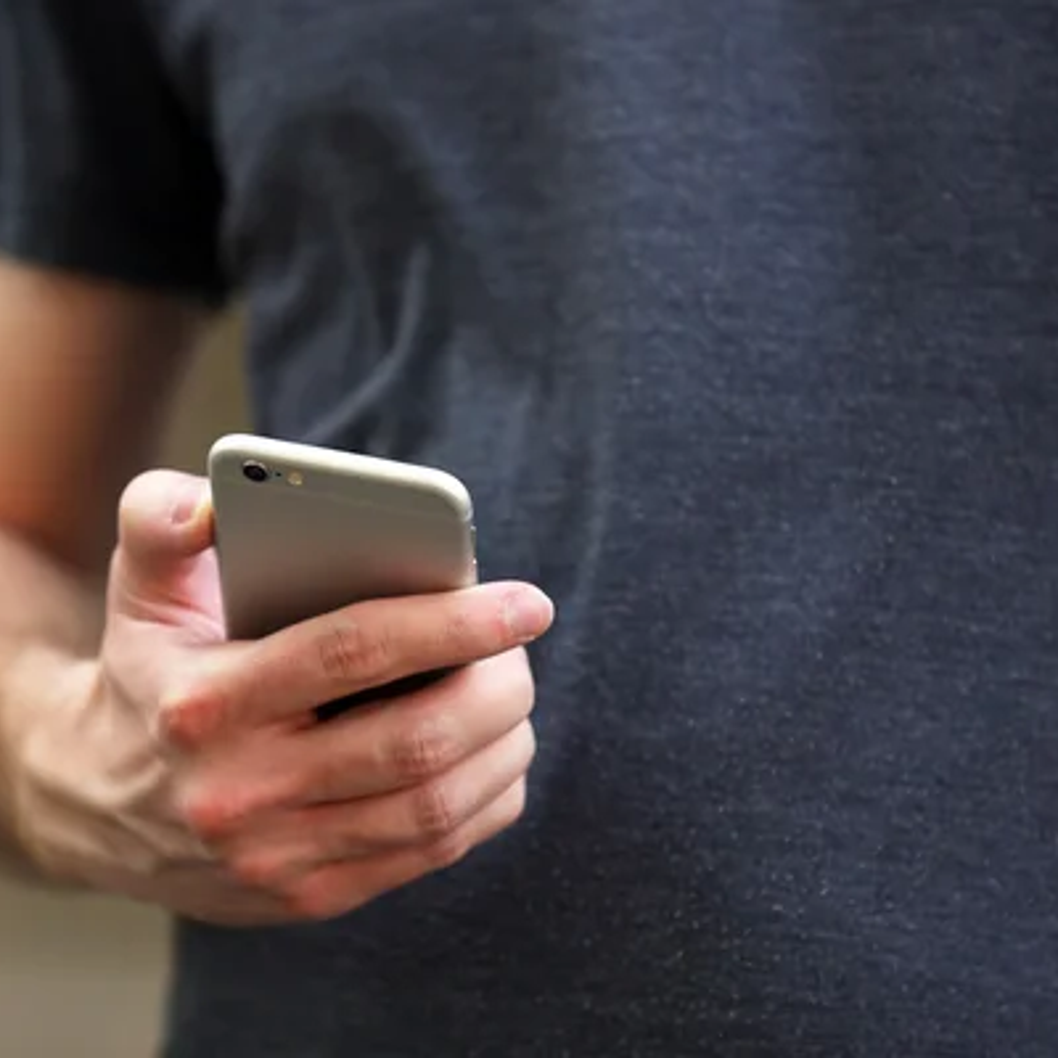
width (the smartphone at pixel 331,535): 7 cm
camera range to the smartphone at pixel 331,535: 71 cm
